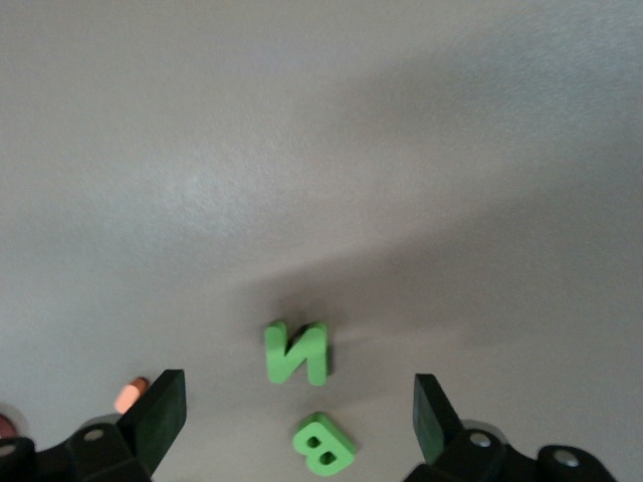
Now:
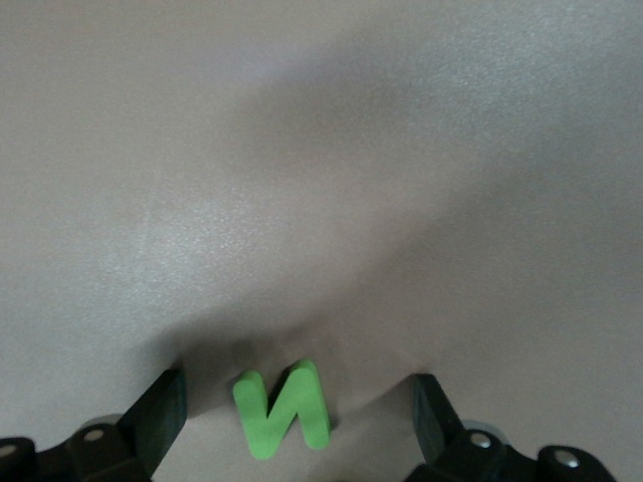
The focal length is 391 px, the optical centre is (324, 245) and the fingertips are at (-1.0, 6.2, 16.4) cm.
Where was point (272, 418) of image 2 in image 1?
[288, 357]
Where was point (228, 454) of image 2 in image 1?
[251, 374]
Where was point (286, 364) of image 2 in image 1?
[306, 321]
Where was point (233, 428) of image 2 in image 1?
[258, 357]
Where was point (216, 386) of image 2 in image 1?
[252, 324]
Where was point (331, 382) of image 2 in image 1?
[335, 342]
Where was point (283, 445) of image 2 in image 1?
[292, 377]
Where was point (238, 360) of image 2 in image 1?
[272, 311]
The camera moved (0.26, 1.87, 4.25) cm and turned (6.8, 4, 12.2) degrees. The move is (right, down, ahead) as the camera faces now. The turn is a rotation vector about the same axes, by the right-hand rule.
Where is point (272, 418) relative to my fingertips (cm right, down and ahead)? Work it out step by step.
Match in image 1: (288, 357)
Lens distortion: small
With the camera's turn undone = (288, 357) rotated by (-6.8, -4, -12.2) degrees = (289, 418)
Parallax in x = 289 − 272 = 17 px
Pixels from centre = 289 − 324 = -35 px
Depth = (focal length × move right − pixels from centre × move ahead) ÷ parallax = (391 × 0.26 − (-35) × 4.25) ÷ 17 = (101.66 − (-148.75)) ÷ 17 = 250.41 ÷ 17 = 14.7 cm
Right of the camera = (x − centre x) × depth ÷ focal length = (272 − 324) × 14.7 ÷ 391 = -2.0 cm
Down from the camera = (y − centre y) × depth ÷ focal length = (418 − 245) × 14.7 ÷ 391 = 6.5 cm
Offset = (right, down, depth) − fingertips = (-2.0, 6.5, 14.7) − (-1.0, 6.2, 16.4) = (-1.0, 0.3, -1.7) cm
If I closed now, would that point be between the fingertips? yes
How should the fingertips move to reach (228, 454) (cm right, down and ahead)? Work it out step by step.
Match in image 1: (251, 374)
Lens distortion: small
With the camera's turn undone = (251, 374) rotated by (-6.8, -4, -12.2) degrees = (254, 446)
Parallax in x = 254 − 228 = 26 px
Pixels from centre = 254 − 324 = -70 px
Depth = (focal length × move right − pixels from centre × move ahead) ÷ parallax = (391 × 0.26 − (-70) × 4.25) ÷ 26 = (101.66 − (-297.5)) ÷ 26 = 399.16 ÷ 26 = 15.4 cm
Right of the camera = (x − centre x) × depth ÷ focal length = (228 − 324) × 15.4 ÷ 391 = -3.8 cm
Down from the camera = (y − centre y) × depth ÷ focal length = (454 − 245) × 15.4 ÷ 391 = 8.2 cm
Offset = (right, down, depth) − fingertips = (-3.8, 8.2, 15.4) − (-1.0, 6.2, 16.4) = (-2.8, 2.0, -1.0) cm
If I closed now, would that point be between the fingertips? no
